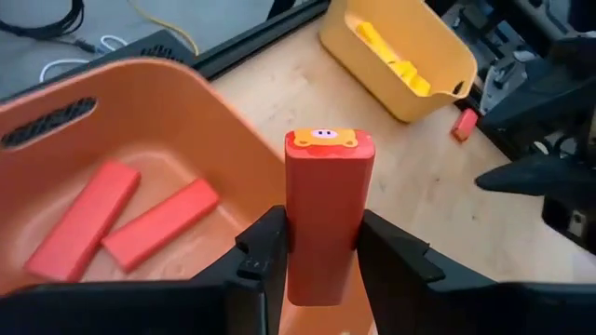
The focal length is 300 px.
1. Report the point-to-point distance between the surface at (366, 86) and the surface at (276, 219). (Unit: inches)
13.3 inches.
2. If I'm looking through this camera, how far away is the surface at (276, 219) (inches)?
3.6 inches.
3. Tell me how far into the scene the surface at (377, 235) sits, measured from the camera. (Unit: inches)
3.2 inches.
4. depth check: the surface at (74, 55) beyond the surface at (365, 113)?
Yes.
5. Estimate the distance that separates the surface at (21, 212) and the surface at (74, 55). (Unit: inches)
45.1 inches.
